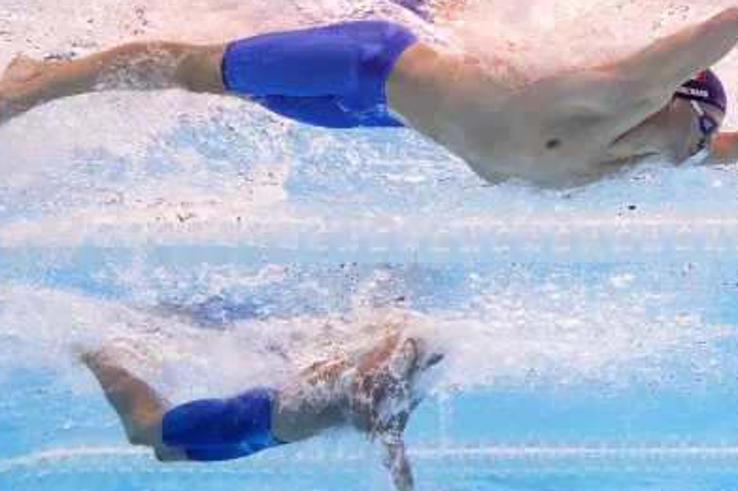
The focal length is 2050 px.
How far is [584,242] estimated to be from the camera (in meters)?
8.77

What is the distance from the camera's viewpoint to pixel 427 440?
37.2ft

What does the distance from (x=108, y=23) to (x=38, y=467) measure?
17.2ft

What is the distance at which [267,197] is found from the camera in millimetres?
8998

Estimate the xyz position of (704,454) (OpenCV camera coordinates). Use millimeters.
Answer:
(1857, 1153, 11286)

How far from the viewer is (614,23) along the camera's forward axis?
6.83m

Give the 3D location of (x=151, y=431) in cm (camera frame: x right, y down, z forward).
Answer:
(-97, 83, 922)

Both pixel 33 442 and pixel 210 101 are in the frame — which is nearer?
pixel 210 101

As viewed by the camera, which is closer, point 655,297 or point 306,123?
point 306,123

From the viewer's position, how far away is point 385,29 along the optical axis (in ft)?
21.9

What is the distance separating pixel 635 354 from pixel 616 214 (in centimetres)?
170

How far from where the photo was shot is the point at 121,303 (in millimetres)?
9846

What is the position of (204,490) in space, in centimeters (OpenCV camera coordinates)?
(-98, 145, 1222)

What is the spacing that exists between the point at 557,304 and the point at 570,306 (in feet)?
0.23

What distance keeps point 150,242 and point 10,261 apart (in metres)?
0.70

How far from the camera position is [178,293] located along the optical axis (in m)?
9.69

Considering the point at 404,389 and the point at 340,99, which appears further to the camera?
the point at 404,389

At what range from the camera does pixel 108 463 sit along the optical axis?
12.0 meters

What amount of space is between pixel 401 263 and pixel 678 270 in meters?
1.24

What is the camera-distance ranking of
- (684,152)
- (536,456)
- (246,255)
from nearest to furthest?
(684,152) < (246,255) < (536,456)

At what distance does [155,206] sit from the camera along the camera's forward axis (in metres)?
9.04

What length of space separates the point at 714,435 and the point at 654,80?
18.6ft

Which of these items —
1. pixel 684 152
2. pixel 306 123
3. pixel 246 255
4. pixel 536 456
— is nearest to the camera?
pixel 684 152
